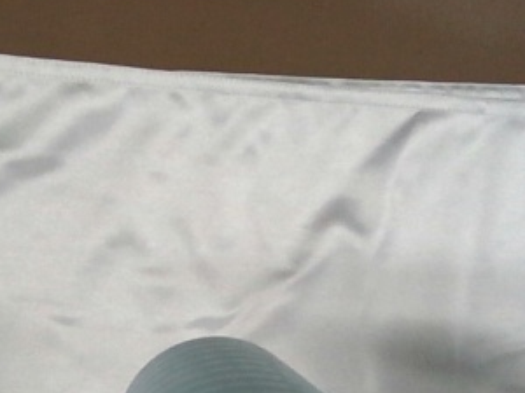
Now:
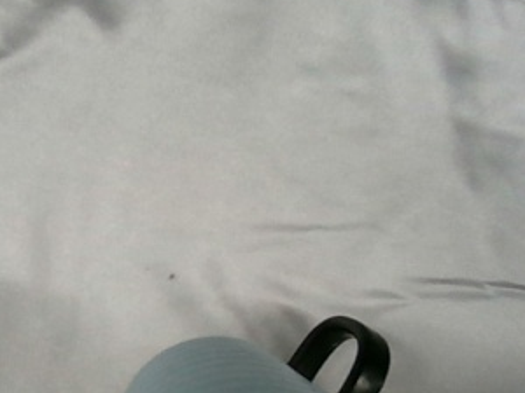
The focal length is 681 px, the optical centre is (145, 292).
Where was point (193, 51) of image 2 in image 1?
[423, 236]
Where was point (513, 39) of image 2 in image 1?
out of view
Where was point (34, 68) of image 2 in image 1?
[314, 277]
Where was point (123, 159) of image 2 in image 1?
[387, 325]
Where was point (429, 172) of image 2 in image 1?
out of view
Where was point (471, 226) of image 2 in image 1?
out of view
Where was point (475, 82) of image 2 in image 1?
out of view
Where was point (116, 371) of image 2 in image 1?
out of view
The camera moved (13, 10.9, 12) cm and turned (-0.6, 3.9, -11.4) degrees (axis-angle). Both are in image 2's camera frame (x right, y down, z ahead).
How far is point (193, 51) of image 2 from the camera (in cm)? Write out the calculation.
Match in image 1: (423, 236)
Lens distortion: small
With the camera's turn undone = (423, 236) rotated by (0.6, -3.9, 11.4) degrees = (377, 281)
Parallax in y = 281 − 51 = 230 px
Pixels from centre = 281 − 292 = -11 px
Depth = (focal length × move down − pixels from centre × move ahead) / parallax = (681 × 10.9 − (-11) × 12) / 230 = (7422.9 − (-132)) / 230 = 7554.9 / 230 = 32.8 cm
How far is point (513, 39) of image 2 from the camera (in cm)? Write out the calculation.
Match in image 1: out of view, so can't triangulate
Depth by eye ≈ 34.9 cm
